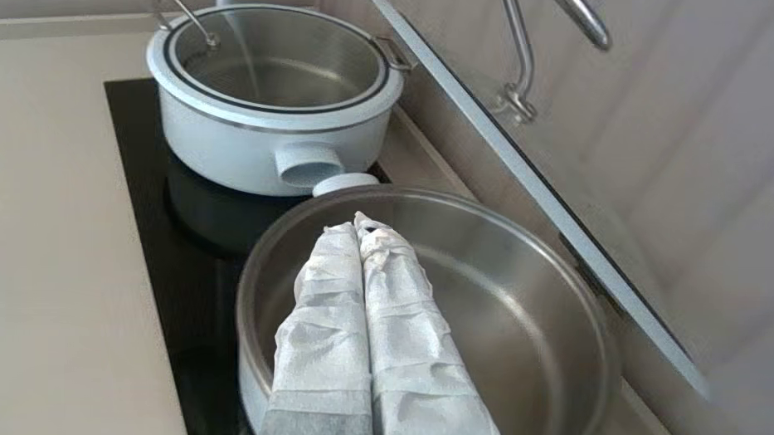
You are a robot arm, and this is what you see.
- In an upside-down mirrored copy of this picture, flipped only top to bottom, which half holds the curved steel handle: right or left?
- left
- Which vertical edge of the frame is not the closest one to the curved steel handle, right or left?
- right
